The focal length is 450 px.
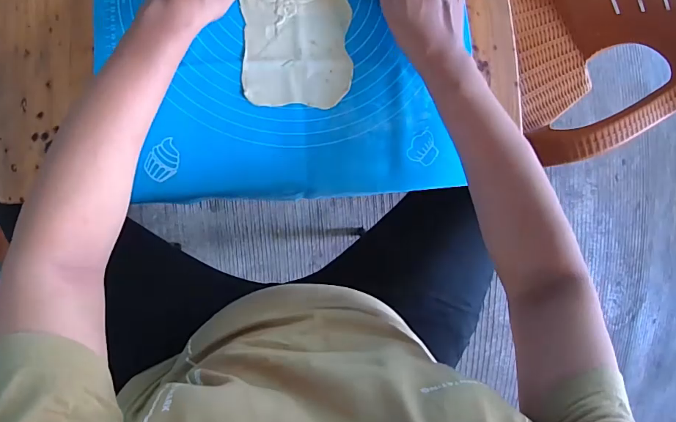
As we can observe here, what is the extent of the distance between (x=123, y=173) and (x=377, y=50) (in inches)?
10.91

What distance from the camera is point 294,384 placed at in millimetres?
316

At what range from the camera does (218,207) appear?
1026 millimetres

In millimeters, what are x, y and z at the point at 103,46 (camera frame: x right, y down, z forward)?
(-224, -166, 380)

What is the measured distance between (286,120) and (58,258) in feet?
0.813

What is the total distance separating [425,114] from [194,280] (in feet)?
1.130

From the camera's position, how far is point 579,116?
1246 millimetres

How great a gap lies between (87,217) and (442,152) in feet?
1.172

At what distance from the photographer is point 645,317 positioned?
4.660 feet

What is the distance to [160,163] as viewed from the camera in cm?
40.6

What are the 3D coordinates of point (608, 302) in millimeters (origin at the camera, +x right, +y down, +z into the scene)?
(966, 302, 1353)

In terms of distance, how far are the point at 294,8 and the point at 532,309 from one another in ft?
1.174

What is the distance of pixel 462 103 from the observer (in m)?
0.390

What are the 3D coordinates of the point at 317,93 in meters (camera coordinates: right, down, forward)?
(-0.018, -0.114, 0.433)

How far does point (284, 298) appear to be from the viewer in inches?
16.40

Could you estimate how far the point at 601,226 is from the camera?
4.253 ft

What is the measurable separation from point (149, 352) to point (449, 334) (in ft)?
1.251

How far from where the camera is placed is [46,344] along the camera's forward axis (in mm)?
233
